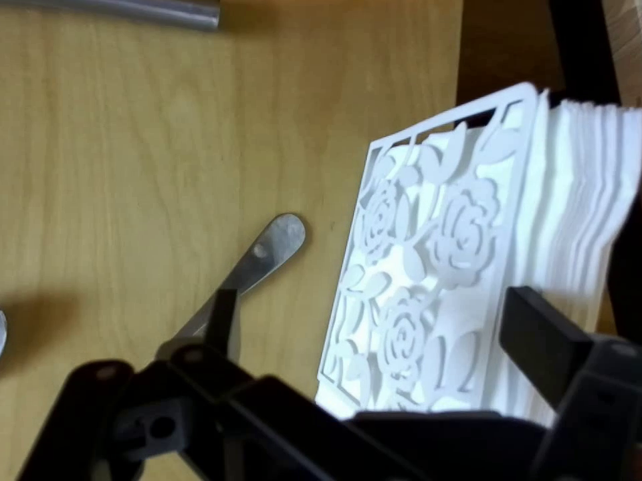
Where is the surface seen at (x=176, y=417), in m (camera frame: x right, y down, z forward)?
(-0.033, 0.041, 0.111)

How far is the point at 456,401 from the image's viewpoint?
184 mm

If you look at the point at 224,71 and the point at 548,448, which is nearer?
the point at 548,448

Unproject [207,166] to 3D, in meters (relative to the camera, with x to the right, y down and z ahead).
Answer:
(-0.068, -0.045, 0.290)

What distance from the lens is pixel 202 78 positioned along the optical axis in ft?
0.939

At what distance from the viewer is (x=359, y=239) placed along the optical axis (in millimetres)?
297

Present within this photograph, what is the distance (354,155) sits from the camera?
0.313m

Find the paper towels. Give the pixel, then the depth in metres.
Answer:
(572,200), 0.162 metres

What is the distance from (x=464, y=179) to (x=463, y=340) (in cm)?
6.2

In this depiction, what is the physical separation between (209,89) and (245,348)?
15.9 cm

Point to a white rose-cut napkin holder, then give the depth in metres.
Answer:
[462,233], 0.193 metres

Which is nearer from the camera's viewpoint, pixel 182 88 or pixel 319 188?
pixel 182 88

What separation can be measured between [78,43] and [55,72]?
21mm

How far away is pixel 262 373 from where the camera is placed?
30.6 centimetres

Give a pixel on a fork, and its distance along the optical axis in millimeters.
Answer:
[251,268], 296 millimeters

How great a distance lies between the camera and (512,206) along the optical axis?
0.171 m

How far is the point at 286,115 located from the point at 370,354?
0.150 meters

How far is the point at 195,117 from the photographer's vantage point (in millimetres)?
286

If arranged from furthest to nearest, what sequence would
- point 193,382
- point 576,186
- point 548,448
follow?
1. point 576,186
2. point 193,382
3. point 548,448

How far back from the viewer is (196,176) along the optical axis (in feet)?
0.945
